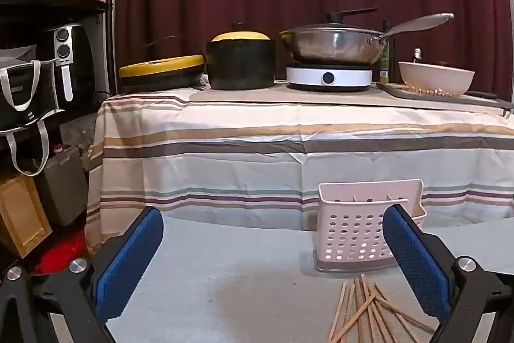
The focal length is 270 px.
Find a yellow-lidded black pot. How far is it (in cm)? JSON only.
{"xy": [240, 60], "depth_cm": 73.9}
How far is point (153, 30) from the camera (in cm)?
104.9
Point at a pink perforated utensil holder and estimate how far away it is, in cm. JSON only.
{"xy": [351, 244], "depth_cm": 40.2}
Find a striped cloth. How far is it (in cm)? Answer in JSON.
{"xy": [228, 163], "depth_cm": 63.1}
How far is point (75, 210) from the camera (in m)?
0.69
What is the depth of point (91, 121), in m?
0.86
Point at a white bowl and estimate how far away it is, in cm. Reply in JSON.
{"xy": [418, 76], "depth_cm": 61.9}
